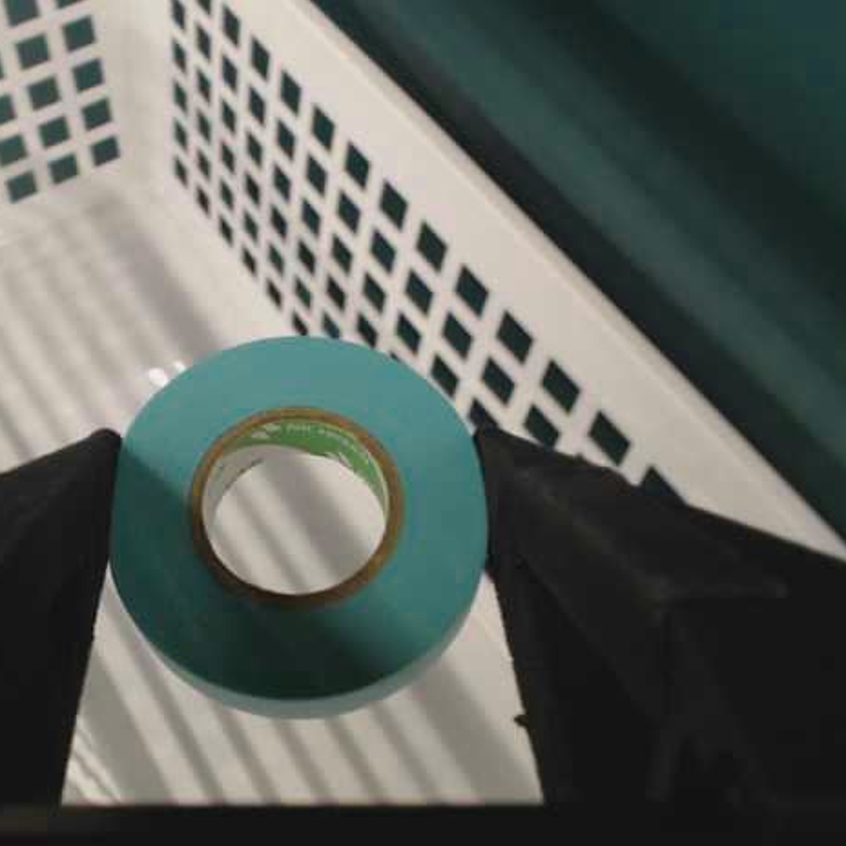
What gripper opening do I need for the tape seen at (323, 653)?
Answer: 4.4 cm
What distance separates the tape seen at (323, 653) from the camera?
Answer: 12.9 cm
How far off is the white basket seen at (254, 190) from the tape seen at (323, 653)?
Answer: 26.3 cm
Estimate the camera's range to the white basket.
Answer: 37.3 cm
